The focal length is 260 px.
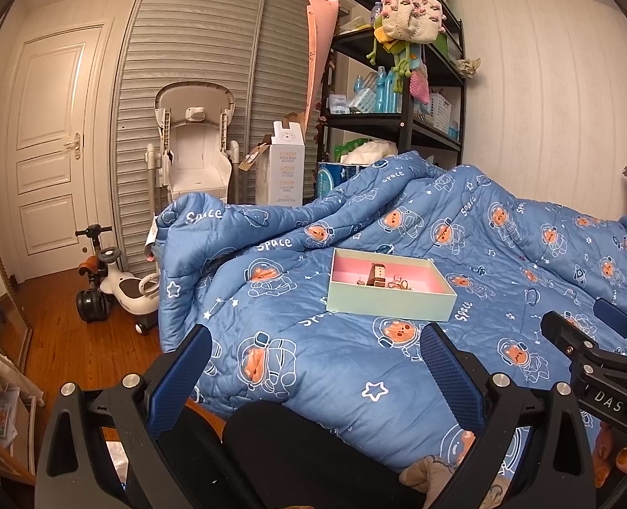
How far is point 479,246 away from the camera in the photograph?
1.997 feet

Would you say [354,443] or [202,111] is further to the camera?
[202,111]

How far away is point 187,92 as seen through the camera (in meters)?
1.117

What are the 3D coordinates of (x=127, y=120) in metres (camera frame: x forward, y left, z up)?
(1.028, 1.039, 0.739)

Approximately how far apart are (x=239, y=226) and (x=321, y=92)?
1028 millimetres

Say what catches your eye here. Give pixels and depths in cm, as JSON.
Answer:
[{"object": "blue space-print quilt", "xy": [323, 365], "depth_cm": 27.0}]

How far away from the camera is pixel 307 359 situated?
28.0 cm

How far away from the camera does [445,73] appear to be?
3.650 ft

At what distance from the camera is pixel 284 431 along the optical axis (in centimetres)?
23.4

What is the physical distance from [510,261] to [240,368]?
2.320ft

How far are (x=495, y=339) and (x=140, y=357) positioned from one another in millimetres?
1228

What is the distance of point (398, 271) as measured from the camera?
0.501 metres

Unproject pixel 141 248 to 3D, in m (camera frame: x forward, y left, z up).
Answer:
(1.337, 1.049, 0.032)

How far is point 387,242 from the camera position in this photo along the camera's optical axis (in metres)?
0.635

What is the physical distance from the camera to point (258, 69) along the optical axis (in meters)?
1.429

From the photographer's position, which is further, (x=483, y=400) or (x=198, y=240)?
(x=198, y=240)

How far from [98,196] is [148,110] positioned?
0.822 meters
